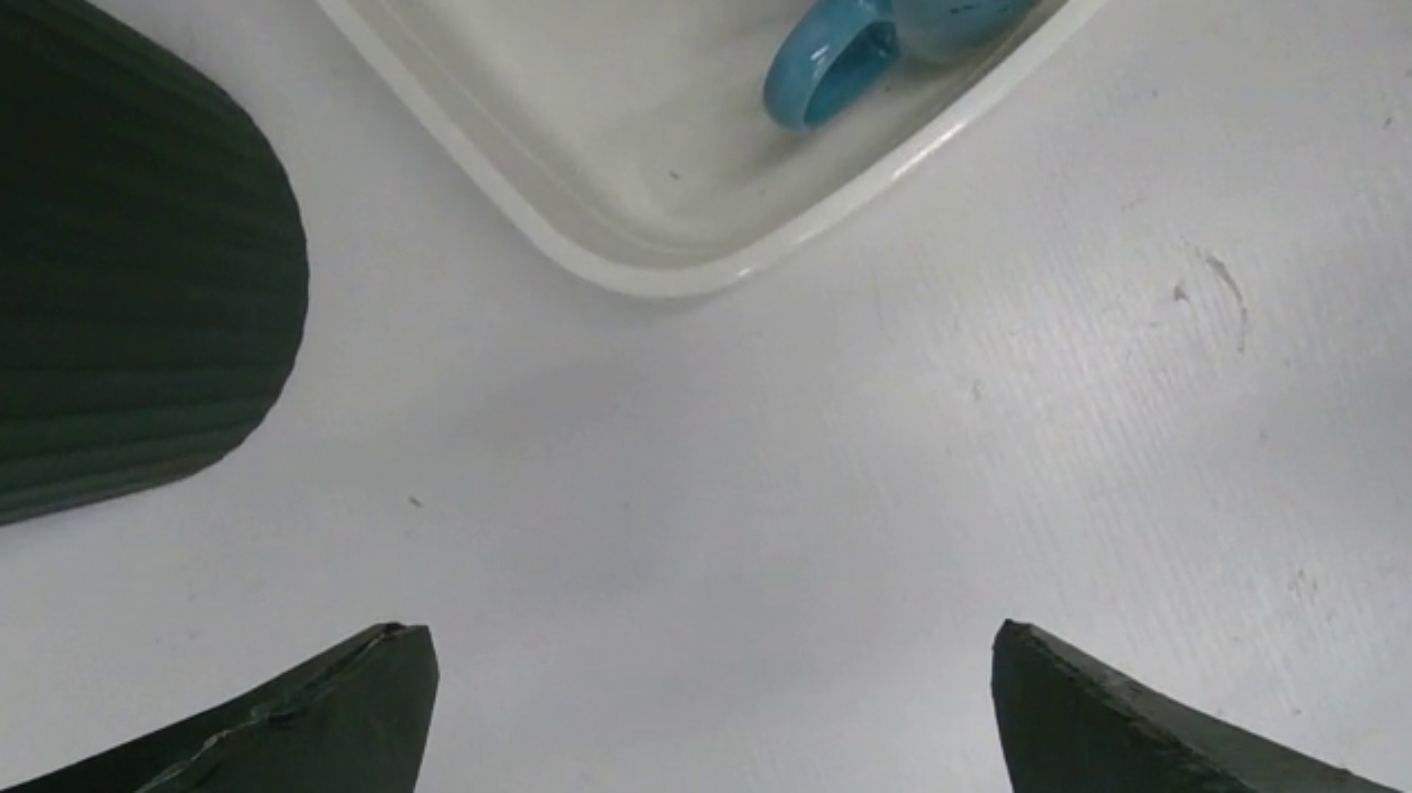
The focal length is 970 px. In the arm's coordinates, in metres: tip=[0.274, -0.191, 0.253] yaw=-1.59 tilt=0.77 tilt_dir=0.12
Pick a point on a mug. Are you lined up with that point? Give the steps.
Mug: at (899, 25)
Where the gripper would land if lowered straight down: (800, 505)
Offset right in the picture ≈ 0.032 m
Offset up in the picture ≈ 0.149 m
Picture right, in the arm's axes = (cos(yaw), sin(yaw)) = (cos(-1.59), sin(-1.59)) = (-0.019, -1.000)
Picture up, in the arm's axes = (-sin(yaw), cos(yaw)) = (1.000, -0.019)
Move = offset right × picture right + offset up × picture up = 0.032 × (-0.019, -1.000) + 0.149 × (1.000, -0.019) = (0.148, -0.035) m
New position = tip + move = (0.274, -0.191) + (0.148, -0.035) = (0.422, -0.226) m
Length of the move = √(0.148² + (-0.035)²) = 0.152 m
Lined up (within 0.02 m)? 0.152 ≥ 0.02, so no
